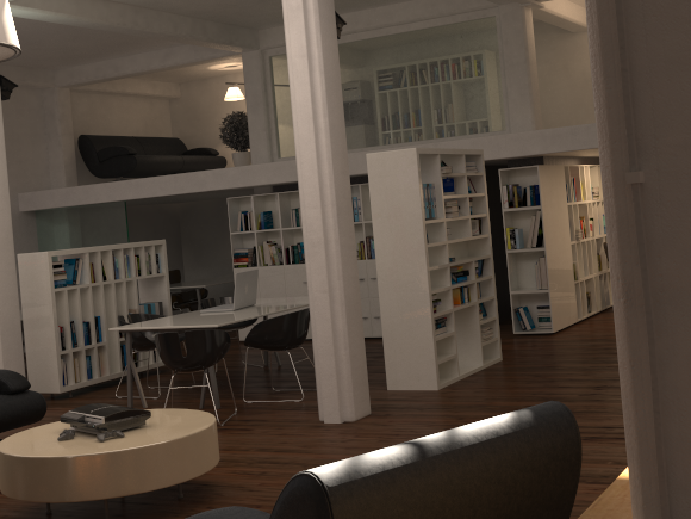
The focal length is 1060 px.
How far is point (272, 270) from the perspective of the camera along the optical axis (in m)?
17.8

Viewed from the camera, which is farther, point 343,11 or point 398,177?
point 343,11

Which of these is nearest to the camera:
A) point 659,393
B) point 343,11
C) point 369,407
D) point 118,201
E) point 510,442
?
point 659,393

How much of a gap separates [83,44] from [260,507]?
40.2ft

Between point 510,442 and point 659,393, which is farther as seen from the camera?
point 510,442

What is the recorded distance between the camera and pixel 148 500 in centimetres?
816

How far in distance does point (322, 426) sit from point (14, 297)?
4761mm

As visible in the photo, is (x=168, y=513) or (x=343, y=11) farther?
(x=343, y=11)

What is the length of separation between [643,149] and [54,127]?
62.8 ft

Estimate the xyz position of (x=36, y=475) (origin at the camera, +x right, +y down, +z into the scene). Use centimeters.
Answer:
(-213, 148, 735)

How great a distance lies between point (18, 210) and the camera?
65.3 ft

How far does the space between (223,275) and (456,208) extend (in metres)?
11.8

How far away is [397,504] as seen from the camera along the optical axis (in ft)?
12.9

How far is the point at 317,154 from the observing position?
10.4 meters

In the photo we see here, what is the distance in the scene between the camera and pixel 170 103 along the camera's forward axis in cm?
2402

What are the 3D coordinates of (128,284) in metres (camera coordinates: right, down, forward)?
(-3.05, 0.35, 14.87)

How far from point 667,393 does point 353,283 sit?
798 cm

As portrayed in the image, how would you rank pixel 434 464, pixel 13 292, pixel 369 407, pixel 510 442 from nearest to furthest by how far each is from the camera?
pixel 434 464 < pixel 510 442 < pixel 369 407 < pixel 13 292

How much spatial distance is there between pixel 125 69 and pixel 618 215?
58.6ft

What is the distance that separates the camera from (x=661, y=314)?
265 cm

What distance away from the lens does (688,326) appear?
2.62m

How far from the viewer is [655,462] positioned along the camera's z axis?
2.69 metres

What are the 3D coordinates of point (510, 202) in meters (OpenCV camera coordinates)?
(2.45, -0.85, 15.68)
